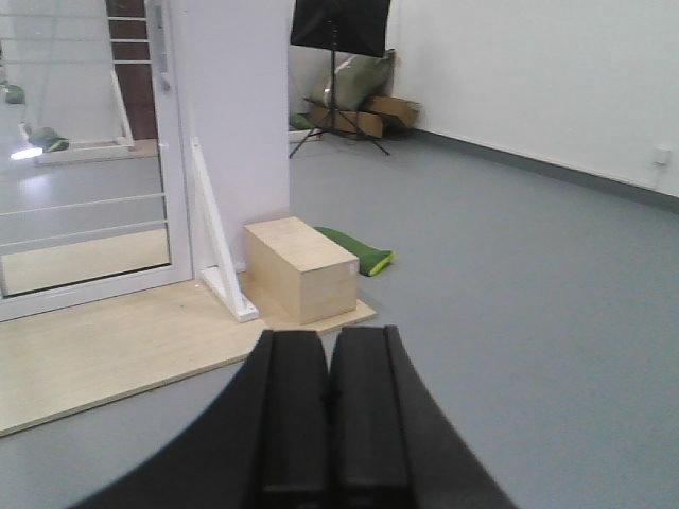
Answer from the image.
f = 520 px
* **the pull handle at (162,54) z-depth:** 69.9 inches
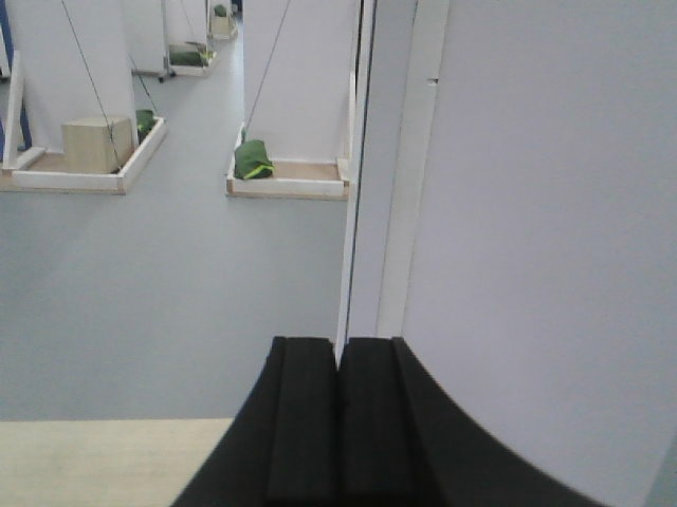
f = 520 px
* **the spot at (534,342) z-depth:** 23.7 inches
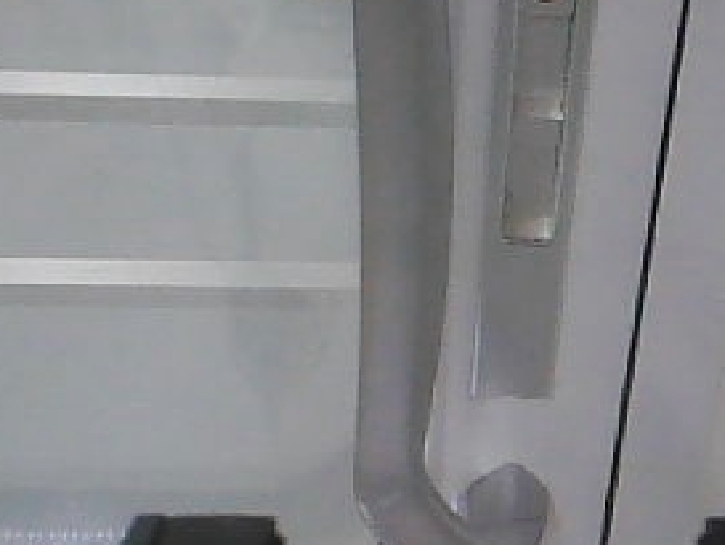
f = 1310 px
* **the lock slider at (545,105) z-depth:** 14.5 inches
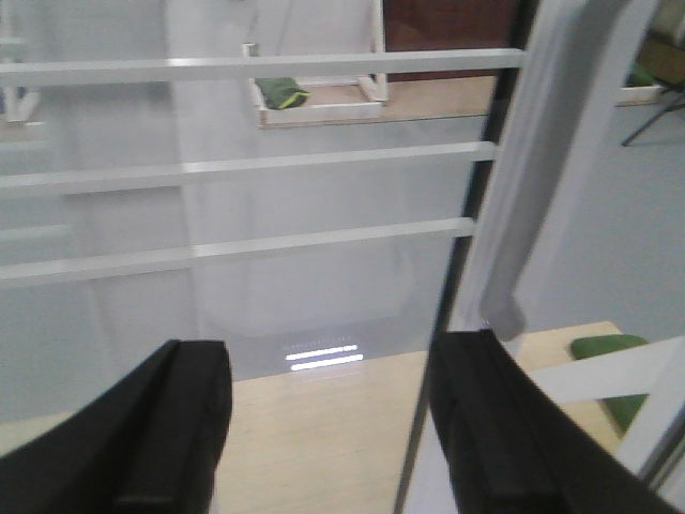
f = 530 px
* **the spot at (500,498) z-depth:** 3.0 inches
